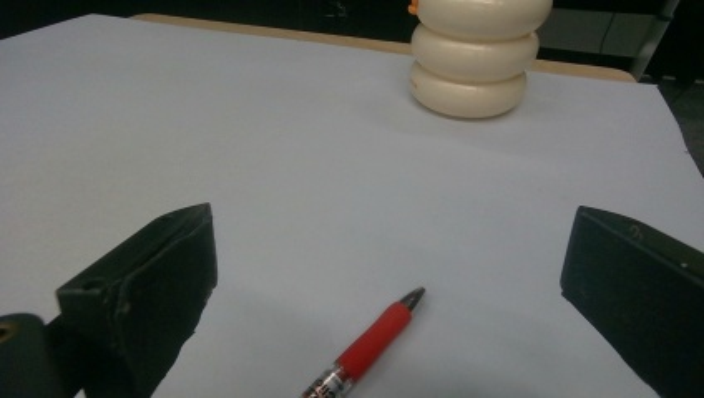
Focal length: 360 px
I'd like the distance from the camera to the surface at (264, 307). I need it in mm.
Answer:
The surface at (264, 307) sits about 178 millimeters away.
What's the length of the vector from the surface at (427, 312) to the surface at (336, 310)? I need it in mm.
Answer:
roughly 44 millimeters
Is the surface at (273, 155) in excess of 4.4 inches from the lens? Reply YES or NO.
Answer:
YES
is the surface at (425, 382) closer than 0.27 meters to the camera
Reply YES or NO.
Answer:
YES
